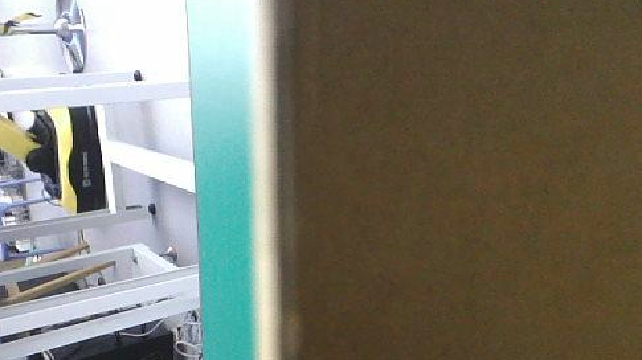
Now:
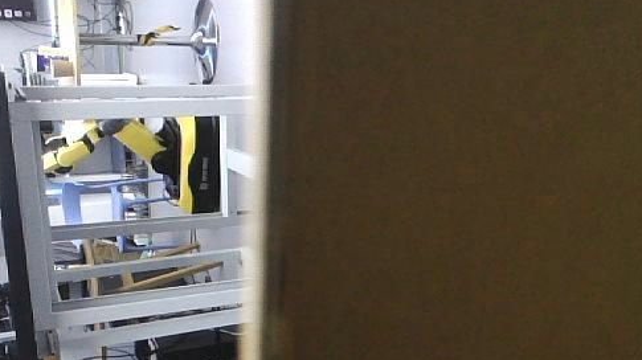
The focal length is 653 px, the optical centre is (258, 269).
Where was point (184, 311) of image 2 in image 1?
[79, 318]
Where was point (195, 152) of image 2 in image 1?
[73, 147]
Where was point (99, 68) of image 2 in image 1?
out of view
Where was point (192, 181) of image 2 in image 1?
[73, 179]
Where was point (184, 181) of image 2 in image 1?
[65, 179]
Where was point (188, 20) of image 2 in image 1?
[49, 6]
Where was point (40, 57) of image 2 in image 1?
out of view
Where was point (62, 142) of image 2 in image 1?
out of view
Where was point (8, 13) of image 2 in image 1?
out of view
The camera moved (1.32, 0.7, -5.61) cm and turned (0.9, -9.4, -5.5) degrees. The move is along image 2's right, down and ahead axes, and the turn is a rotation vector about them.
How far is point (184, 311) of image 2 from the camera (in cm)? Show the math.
Same point in image 1: (79, 318)
Lens distortion: small
With the camera's turn undone = (79, 318) rotated by (-0.9, 9.4, 5.5) degrees = (186, 315)
Shift in y = 315 − 311 = 4 px, too small to triangulate
Depth by eye ≈ 193.7 cm
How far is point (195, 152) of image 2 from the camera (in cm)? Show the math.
Same point in image 1: (73, 147)
Lens distortion: small
With the camera's turn undone = (73, 147) rotated by (-0.9, 9.4, 5.5) degrees = (196, 150)
Shift in y = 150 − 152 = -2 px, too small to triangulate
Depth by eye ≈ 287.2 cm
